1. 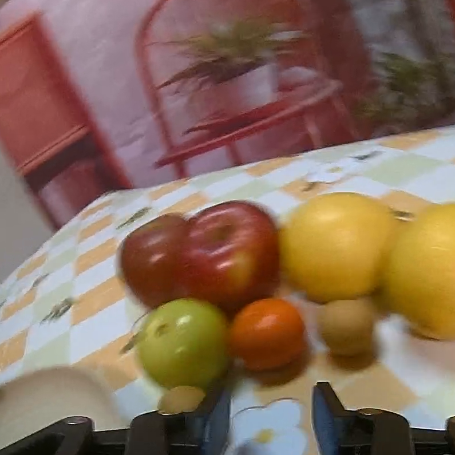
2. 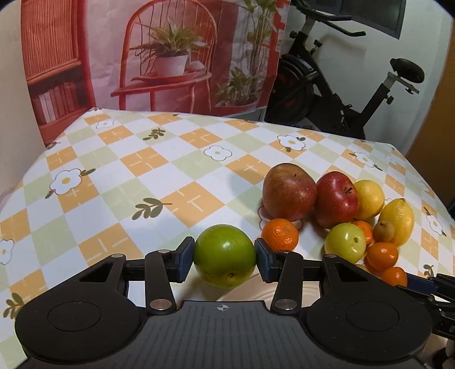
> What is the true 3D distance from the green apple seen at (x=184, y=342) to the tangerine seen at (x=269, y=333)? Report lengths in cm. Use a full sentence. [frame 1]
distance from the green apple seen at (x=184, y=342) to the tangerine seen at (x=269, y=333) is roughly 3.8 centimeters
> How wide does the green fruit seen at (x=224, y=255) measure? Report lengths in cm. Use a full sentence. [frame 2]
The real-world width of the green fruit seen at (x=224, y=255) is close to 4.1 centimeters.
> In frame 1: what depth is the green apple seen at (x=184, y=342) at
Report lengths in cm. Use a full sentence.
The distance between the lens and the green apple seen at (x=184, y=342) is 18.7 centimeters.
